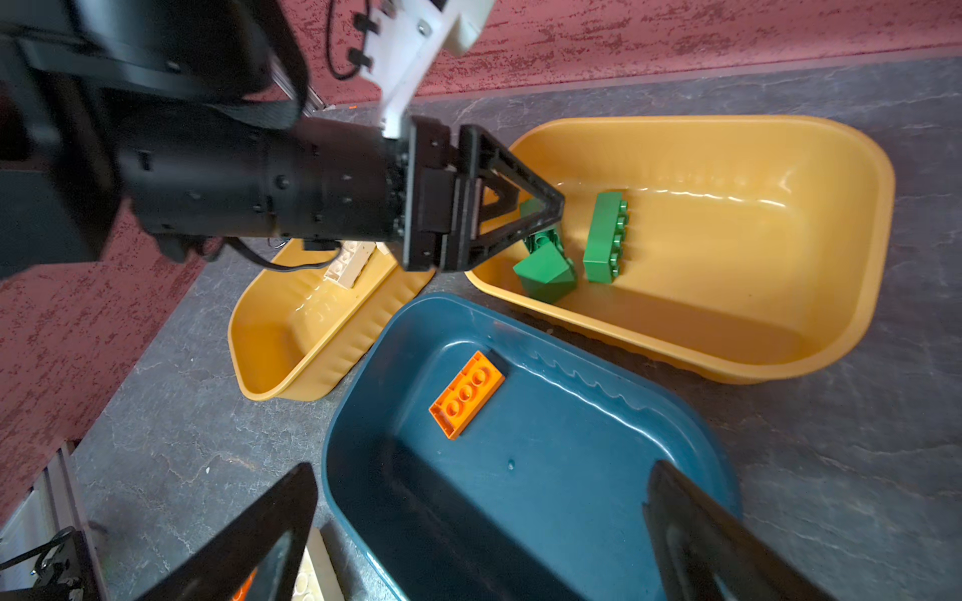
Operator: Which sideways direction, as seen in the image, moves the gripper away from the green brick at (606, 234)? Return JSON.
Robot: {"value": "left"}
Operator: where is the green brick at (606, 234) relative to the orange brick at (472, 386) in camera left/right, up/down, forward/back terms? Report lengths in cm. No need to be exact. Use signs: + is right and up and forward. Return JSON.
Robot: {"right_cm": 11, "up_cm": 12, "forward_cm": -2}
